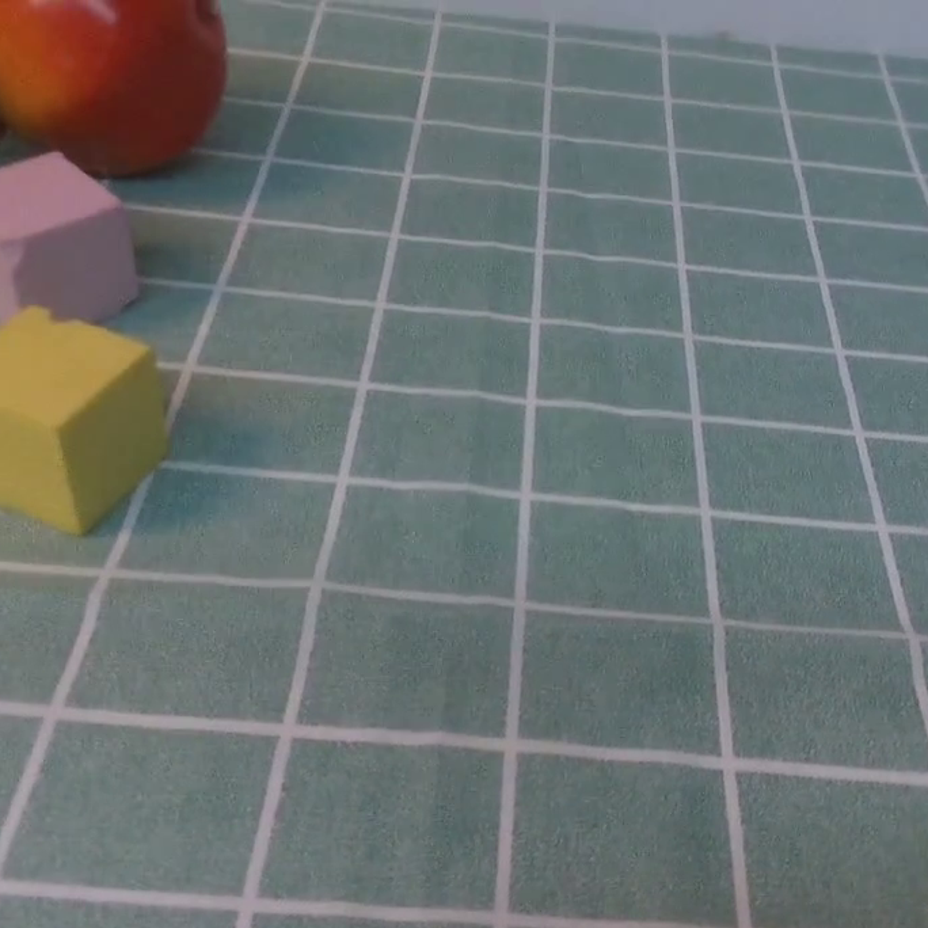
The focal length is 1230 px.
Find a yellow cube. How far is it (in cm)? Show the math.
Pixel: (49, 395)
Edge pixels: (16, 510), (86, 323)
Apparent span = sqrt((86 - 16)^2 + (510 - 323)^2) = 200 px
True span: about 4.8 cm
Depth = focal length * true span / apparent span = 1230 * 4.8 / 200 = 29.5 cm
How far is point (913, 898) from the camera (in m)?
0.249
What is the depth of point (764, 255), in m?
0.424
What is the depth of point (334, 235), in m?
0.404
